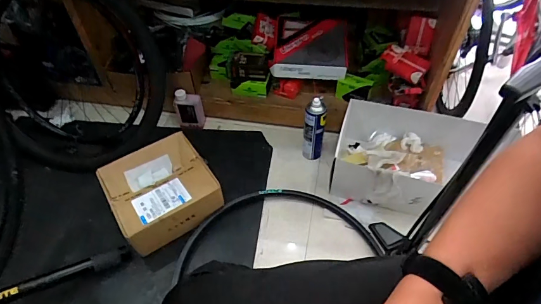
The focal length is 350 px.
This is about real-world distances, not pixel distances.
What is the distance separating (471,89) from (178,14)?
1045 millimetres

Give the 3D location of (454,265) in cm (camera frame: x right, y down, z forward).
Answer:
(15.4, 9.5, 29.5)

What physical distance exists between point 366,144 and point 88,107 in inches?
39.13

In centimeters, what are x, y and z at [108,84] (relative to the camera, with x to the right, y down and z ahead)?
(-59.2, -24.7, 129.5)

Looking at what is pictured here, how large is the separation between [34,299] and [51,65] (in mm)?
796

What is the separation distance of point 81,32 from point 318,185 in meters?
0.925

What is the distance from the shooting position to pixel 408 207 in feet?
3.393

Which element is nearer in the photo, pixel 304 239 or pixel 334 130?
pixel 304 239

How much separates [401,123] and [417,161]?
0.449ft

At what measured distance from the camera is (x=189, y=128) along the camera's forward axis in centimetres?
130.1

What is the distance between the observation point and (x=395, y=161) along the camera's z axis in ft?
3.721

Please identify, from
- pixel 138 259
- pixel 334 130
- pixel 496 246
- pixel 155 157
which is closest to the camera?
pixel 496 246

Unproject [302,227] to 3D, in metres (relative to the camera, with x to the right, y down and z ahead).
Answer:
(0.095, 0.223, 1.052)

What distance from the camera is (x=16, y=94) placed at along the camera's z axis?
1.272 meters

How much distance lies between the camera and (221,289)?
1.443 ft

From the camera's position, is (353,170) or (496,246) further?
(353,170)

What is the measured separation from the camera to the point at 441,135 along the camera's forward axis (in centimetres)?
121.2

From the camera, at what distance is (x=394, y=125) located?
1.186 metres

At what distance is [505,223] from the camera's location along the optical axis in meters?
0.299

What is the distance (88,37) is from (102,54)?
0.220 feet

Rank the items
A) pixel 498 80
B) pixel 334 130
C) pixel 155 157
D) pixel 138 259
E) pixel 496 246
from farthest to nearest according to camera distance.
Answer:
pixel 498 80 → pixel 334 130 → pixel 155 157 → pixel 138 259 → pixel 496 246

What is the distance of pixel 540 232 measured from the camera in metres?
0.302

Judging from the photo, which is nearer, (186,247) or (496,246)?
(496,246)
